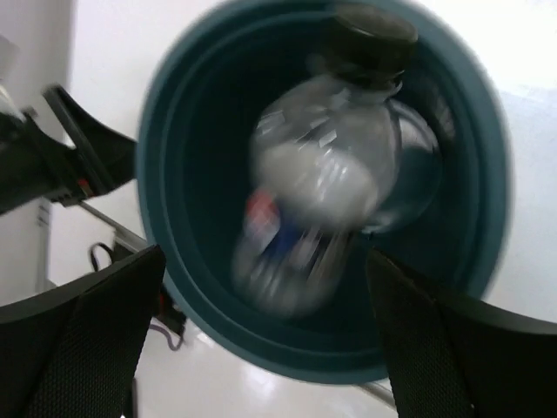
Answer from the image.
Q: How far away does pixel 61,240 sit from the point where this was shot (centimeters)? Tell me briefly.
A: It's 72.9cm away.
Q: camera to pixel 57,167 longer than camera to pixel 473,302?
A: yep
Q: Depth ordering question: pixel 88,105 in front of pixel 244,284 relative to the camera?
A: nope
